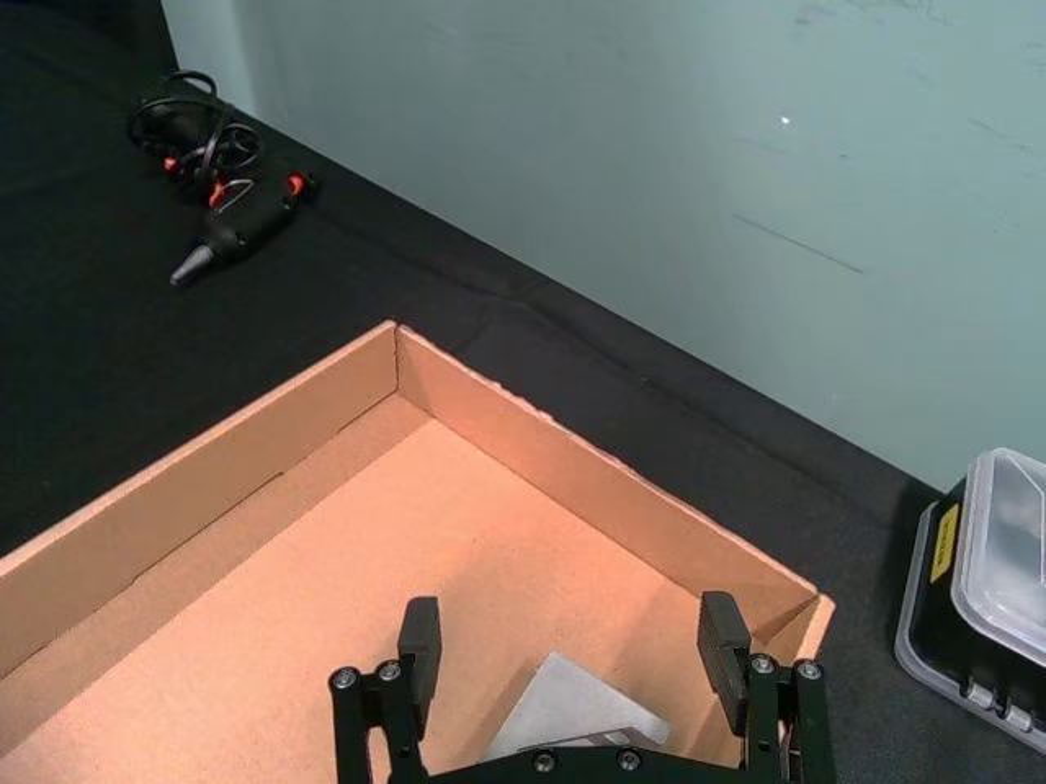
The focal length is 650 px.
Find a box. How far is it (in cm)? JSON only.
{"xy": [971, 629], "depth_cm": 21.4}
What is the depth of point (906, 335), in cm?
54.0
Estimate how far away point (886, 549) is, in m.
0.279
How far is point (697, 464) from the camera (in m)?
0.298
